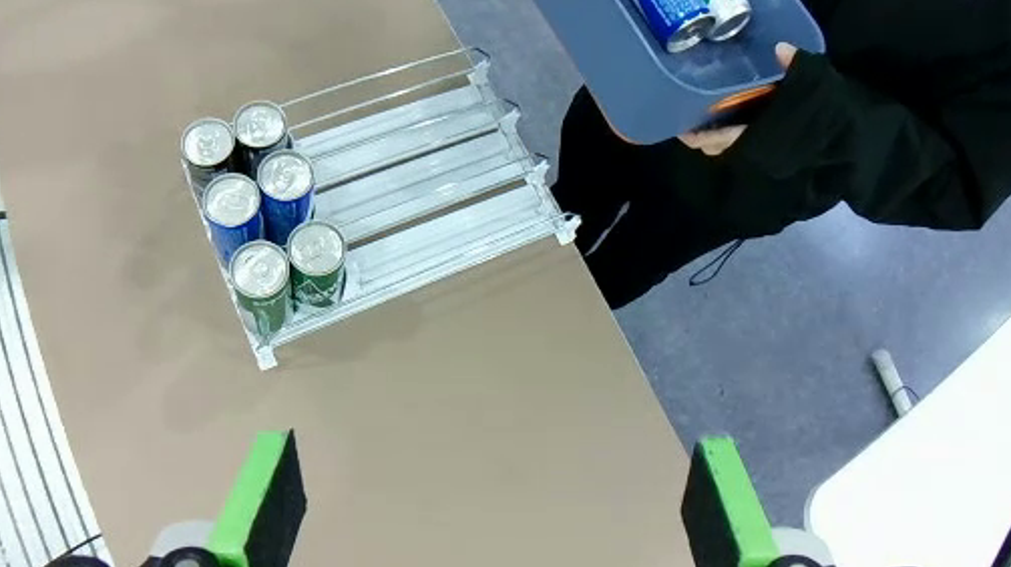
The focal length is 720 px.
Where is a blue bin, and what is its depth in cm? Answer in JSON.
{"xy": [654, 93], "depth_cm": 52.6}
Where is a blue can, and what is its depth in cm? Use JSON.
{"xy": [230, 204], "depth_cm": 61.4}
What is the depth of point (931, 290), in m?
2.082
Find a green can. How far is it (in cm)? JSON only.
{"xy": [256, 268], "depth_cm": 59.8}
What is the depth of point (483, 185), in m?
0.827
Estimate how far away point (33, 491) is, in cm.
71.2
